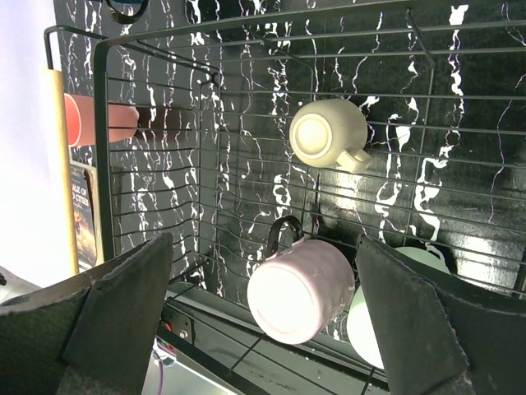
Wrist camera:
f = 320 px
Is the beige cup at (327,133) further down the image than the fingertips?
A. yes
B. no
B
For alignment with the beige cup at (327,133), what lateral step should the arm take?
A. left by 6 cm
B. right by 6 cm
B
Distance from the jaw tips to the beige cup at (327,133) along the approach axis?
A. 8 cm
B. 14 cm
B
